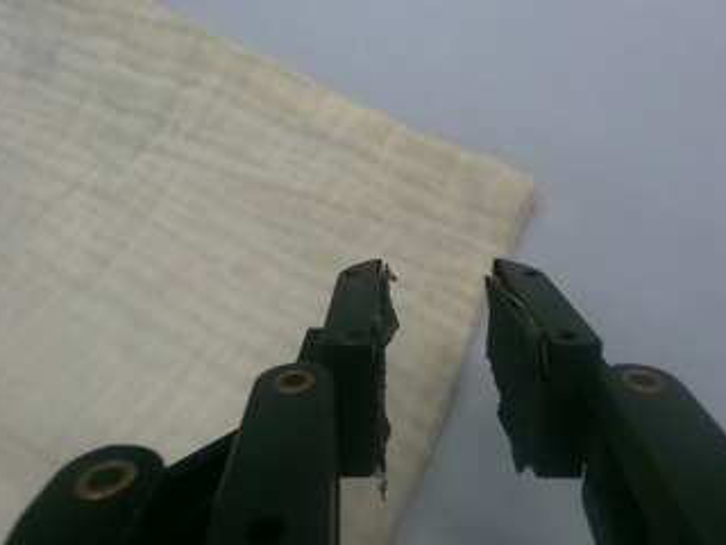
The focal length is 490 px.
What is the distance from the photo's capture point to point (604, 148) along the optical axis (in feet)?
0.533

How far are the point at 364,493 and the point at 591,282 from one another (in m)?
0.086

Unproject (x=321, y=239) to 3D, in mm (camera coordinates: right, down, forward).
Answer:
(-13, -11, 160)

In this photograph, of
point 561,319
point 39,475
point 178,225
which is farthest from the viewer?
point 178,225

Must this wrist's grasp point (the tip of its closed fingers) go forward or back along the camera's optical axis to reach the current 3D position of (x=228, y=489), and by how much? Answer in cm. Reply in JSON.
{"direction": "back", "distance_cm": 5.9}

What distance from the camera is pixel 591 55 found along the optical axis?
18.5 cm

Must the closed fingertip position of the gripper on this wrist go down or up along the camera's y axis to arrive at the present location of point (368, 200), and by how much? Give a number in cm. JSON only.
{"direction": "up", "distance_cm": 3.0}

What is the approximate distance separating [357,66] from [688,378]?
160 mm

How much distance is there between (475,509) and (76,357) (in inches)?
4.76

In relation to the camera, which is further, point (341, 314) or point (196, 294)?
point (196, 294)

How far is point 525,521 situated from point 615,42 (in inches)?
7.00

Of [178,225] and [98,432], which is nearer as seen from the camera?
[98,432]

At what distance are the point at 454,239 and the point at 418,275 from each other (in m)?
0.017

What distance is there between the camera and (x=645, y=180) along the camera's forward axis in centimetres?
15.4

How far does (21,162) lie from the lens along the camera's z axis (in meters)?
0.196

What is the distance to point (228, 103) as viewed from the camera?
198mm

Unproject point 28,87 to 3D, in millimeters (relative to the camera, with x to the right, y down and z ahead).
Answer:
(-143, -79, 220)

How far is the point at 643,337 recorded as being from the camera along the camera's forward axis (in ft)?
0.425

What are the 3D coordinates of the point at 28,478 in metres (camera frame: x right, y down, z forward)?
(-0.088, 0.054, 0.135)

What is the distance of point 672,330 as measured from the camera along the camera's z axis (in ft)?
0.423

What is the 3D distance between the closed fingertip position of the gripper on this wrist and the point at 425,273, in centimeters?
3.7

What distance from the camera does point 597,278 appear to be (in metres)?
0.140

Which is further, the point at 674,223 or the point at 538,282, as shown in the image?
the point at 674,223

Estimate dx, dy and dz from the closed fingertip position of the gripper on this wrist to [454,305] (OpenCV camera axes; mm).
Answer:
(10, 3, 30)

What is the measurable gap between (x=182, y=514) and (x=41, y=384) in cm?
11.3

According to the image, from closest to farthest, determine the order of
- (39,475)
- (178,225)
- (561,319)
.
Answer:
1. (561,319)
2. (39,475)
3. (178,225)

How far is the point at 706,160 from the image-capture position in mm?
155
